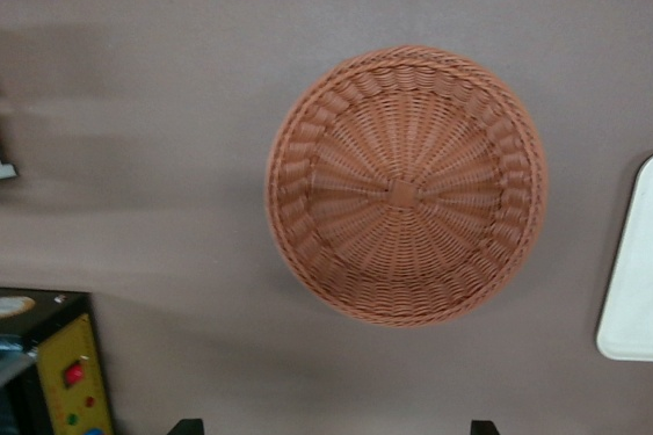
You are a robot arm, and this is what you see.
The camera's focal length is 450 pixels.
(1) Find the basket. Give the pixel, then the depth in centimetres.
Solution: (407, 185), 50.9 centimetres
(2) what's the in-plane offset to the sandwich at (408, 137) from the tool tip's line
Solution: not found
